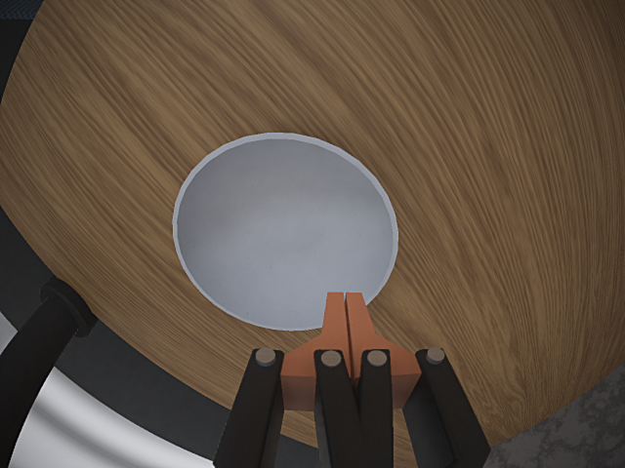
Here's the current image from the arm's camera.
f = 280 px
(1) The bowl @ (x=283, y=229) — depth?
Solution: Roughly 192 mm.
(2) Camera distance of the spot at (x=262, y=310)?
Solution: The camera is 193 mm from the spot at (x=262, y=310).
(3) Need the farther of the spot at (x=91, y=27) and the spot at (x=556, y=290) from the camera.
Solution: The farther one is the spot at (x=556, y=290).
